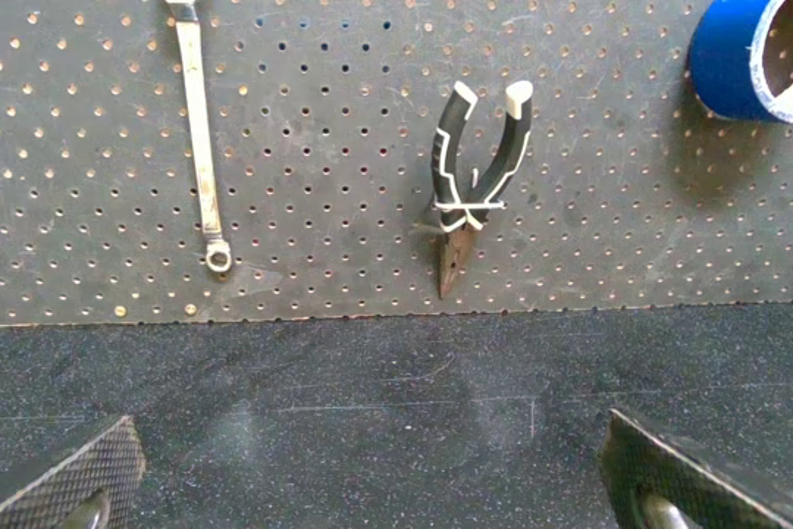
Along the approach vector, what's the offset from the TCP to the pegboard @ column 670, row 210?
28.8 centimetres.
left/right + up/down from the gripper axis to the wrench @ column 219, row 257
Left by 11.7 centimetres, then down by 7.6 centimetres.
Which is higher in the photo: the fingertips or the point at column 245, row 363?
The point at column 245, row 363.
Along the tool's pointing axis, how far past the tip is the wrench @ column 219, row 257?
23.7 centimetres.
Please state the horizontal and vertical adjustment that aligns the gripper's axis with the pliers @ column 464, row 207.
Right by 5.4 centimetres, then down by 3.0 centimetres.
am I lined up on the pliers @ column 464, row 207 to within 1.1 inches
No.
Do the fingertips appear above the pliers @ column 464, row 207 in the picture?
No.
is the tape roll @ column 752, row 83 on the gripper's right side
Yes.
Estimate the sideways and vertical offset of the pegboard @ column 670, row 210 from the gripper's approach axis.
Right by 22.1 centimetres, then down by 5.0 centimetres.
